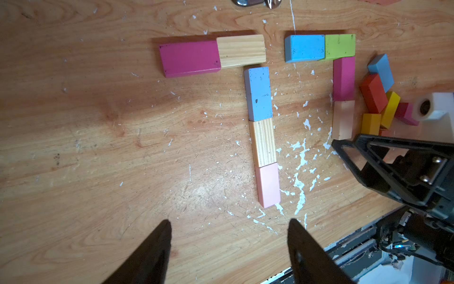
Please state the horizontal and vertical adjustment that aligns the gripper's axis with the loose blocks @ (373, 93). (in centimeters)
right by 24.7, up by 2.9
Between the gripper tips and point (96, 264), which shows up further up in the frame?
the gripper tips
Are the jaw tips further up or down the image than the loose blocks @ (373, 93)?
down
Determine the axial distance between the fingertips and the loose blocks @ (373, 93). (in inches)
8.3
